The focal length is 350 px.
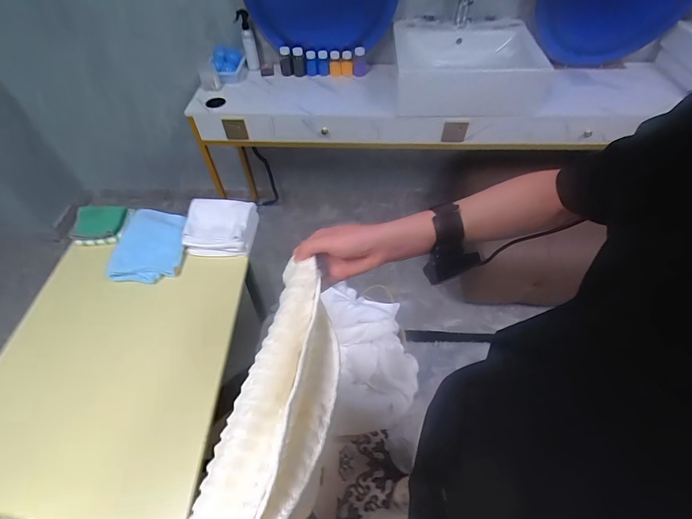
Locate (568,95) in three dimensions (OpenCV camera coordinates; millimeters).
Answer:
(835, -616, 1323)

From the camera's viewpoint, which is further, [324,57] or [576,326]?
[324,57]

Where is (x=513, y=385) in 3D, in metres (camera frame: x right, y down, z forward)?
(0.173, 0.131, 0.366)

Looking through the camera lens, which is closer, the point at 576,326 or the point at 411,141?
the point at 576,326

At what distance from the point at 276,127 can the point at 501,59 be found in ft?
2.954

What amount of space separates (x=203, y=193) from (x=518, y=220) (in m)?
2.296

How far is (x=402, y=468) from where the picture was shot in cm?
128.6

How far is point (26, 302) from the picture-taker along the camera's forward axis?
1.847 metres

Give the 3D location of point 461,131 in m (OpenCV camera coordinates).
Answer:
(0.448, -0.496, 1.369)

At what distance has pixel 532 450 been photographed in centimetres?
33.7

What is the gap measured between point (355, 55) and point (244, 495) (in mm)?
1548

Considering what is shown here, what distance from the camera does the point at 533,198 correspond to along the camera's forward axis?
0.433 m

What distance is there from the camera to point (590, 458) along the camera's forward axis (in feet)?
1.035

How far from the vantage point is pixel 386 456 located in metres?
1.312

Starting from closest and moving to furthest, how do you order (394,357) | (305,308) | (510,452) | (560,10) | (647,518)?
(647,518)
(510,452)
(305,308)
(394,357)
(560,10)

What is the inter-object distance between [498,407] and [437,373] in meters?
1.220

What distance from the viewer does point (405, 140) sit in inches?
54.91

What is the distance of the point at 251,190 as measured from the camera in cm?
224.5

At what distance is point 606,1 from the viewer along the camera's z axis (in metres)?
1.346

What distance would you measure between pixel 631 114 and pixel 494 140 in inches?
20.42

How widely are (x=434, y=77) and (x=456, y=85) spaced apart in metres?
0.092

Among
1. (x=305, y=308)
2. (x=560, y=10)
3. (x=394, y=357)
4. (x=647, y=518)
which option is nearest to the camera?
(x=647, y=518)

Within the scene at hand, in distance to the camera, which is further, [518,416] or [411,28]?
[411,28]
